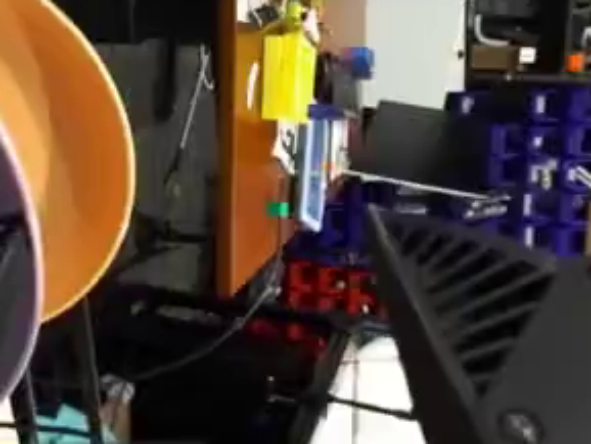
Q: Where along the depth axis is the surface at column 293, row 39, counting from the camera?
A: Approximately 1.54 metres.
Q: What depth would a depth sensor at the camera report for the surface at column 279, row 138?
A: Approximately 1.76 metres.
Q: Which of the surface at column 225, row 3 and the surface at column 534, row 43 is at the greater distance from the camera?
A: The surface at column 534, row 43.
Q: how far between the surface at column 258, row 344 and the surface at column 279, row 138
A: Approximately 0.92 metres.
